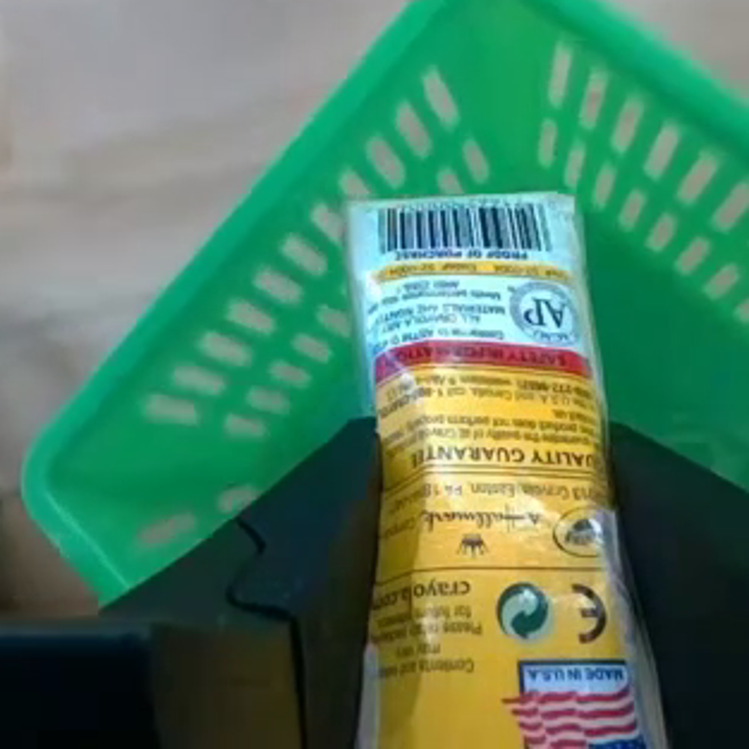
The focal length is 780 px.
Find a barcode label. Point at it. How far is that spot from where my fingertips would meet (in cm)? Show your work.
Where the fingertips would meet: pixel (480, 461), depth ≈ 11.0 cm
Barcode label: pixel (448, 226), depth ≈ 10.7 cm
Ahead = object depth − fingertip depth = 10.7 − 11.0 = -0.3 cm
Right of the fingertips ≈ -0.5 cm
Down from the fingertips ≈ -3.3 cm
Distance = √(ahead² + right² + down²) = √((-0.3)² + (-0.5)² + (-3.3)²) = 3.4 cm
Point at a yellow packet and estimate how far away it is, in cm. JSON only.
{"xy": [508, 652], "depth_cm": 8.0}
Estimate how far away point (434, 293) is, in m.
0.102
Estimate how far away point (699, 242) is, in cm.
13.7
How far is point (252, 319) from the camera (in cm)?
13.2
